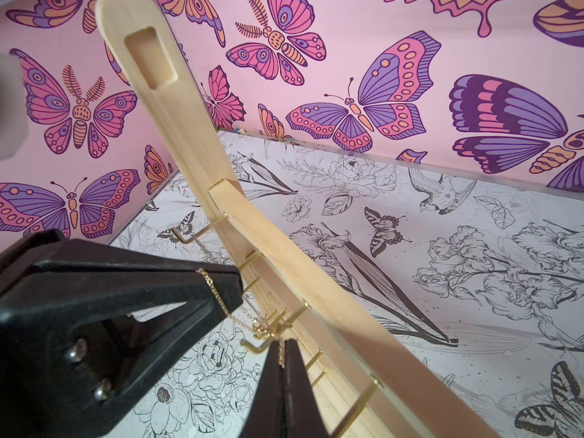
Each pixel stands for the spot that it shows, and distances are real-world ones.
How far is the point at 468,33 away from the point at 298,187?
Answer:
34.5 centimetres
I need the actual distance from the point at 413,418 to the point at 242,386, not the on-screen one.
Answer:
31.6 centimetres
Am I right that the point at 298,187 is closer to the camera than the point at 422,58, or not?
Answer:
no
